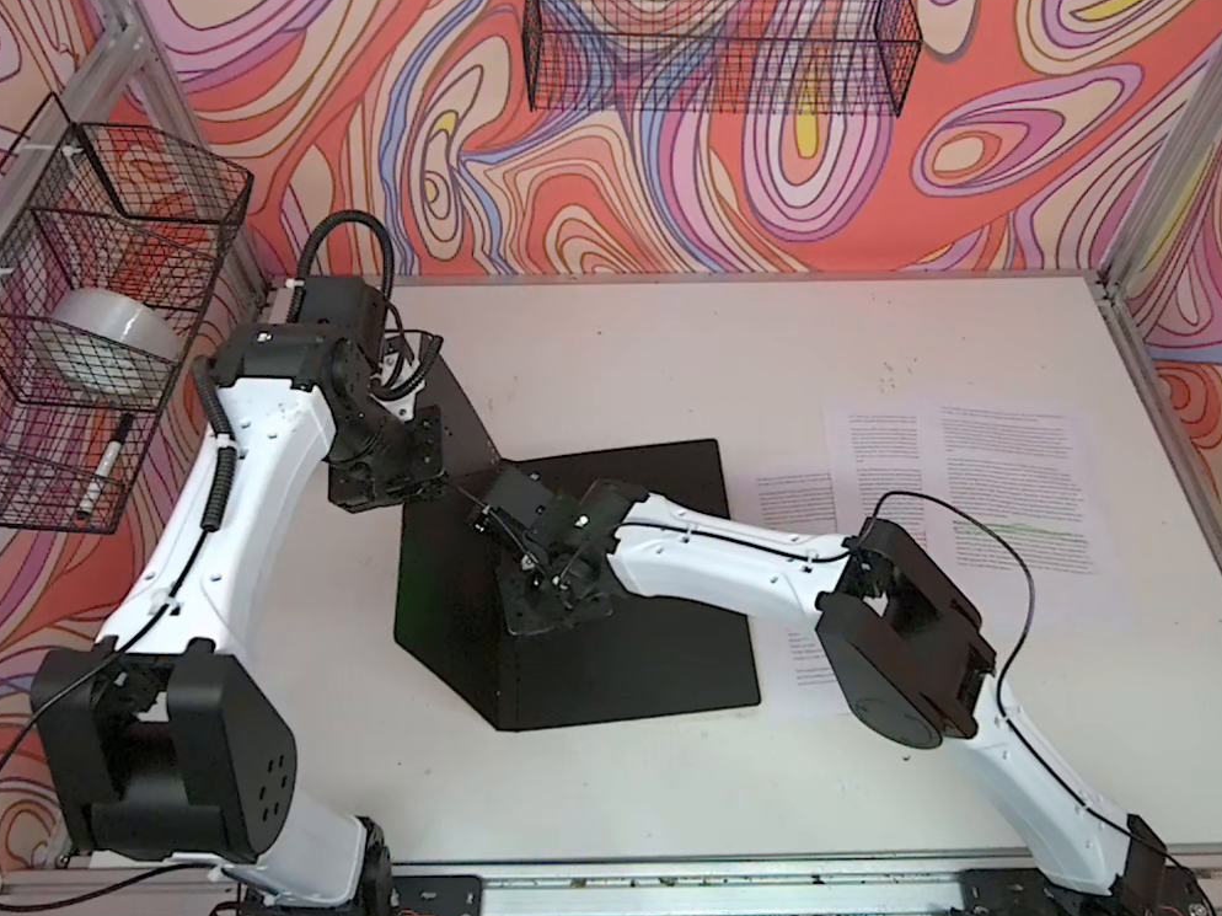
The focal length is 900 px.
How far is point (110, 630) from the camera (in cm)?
43.8
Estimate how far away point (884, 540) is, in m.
0.581
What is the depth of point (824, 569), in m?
0.577
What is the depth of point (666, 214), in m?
1.212
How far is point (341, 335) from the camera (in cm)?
59.1
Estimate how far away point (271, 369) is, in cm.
55.9
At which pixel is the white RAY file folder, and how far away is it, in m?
(700, 652), 0.901 m
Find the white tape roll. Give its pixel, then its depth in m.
(121, 317), 0.752 m
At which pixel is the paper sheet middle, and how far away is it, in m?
(888, 462), 1.056 m
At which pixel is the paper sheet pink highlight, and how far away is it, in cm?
(796, 498), 102.0 cm
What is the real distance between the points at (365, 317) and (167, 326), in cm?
20.8
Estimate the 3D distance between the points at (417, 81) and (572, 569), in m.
0.648
